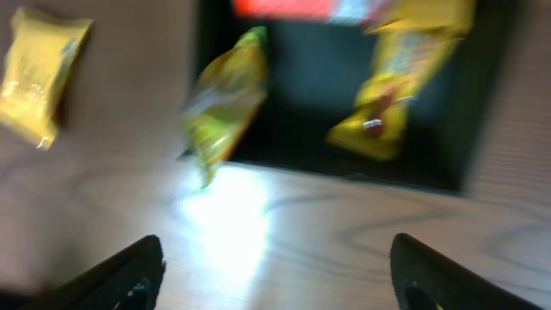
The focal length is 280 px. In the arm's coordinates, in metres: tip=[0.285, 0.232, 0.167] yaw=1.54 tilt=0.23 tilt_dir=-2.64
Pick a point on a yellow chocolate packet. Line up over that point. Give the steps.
Yellow chocolate packet: pixel (48, 37)
Where the gripper would land: (291, 168)
Error right in the image ~ -0.216 m
Error up in the image ~ 0.099 m
Image right, in the arm's axes = (cos(yaw), sin(yaw)) = (cos(1.54), sin(1.54)) = (0.031, 1.000)
Image up, in the arm's axes = (-sin(yaw), cos(yaw)) = (-1.000, 0.031)
Move = error right * image right + error up * image up = -0.216 * (0.031, 1.000) + 0.099 * (-1.000, 0.031) = (-0.106, -0.213) m
New position = tip + move = (0.285, 0.232) + (-0.106, -0.213) = (0.179, 0.019) m
Distance to move = sqrt((-0.106)**2 + (-0.213)**2) = 0.238 m
Lined up to begin with (within 0.02 m)? 0.238 >= 0.02, so no
